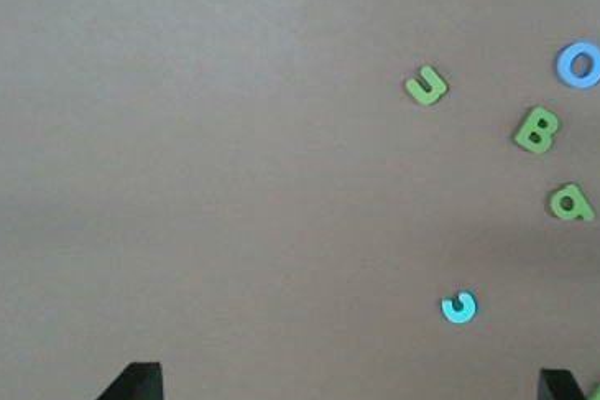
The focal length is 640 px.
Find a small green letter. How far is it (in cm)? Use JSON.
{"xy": [535, 135], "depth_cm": 48.9}
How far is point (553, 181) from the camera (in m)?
0.493
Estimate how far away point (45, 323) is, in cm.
52.7
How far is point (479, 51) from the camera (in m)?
0.482
